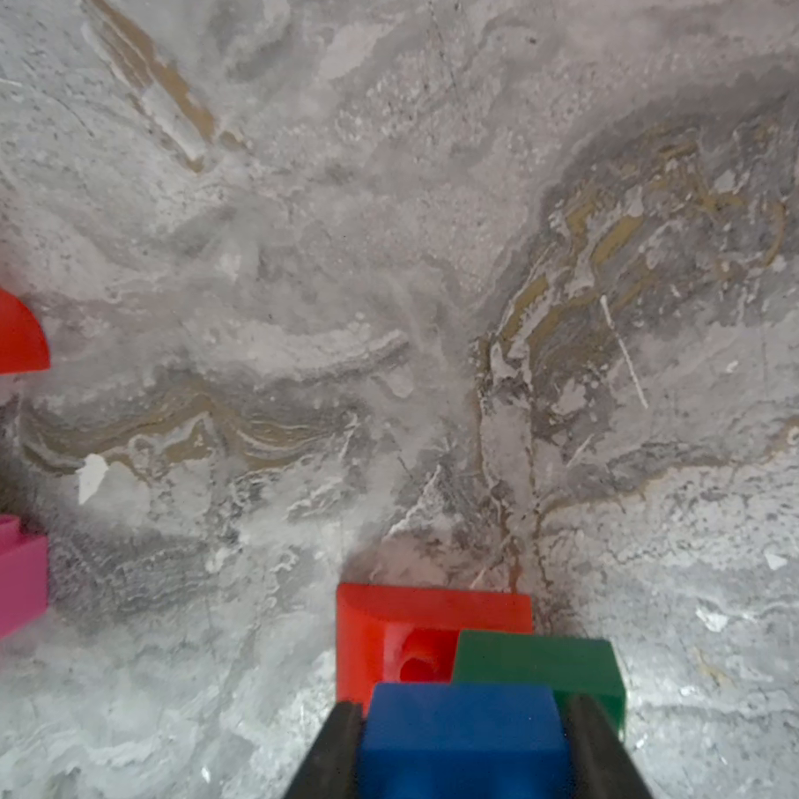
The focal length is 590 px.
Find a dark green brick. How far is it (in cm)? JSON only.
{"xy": [587, 666], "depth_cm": 11.4}
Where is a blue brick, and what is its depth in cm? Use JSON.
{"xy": [463, 769], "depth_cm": 7.8}
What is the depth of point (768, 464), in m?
0.137
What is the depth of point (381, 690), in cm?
8.8
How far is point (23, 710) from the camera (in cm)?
16.0
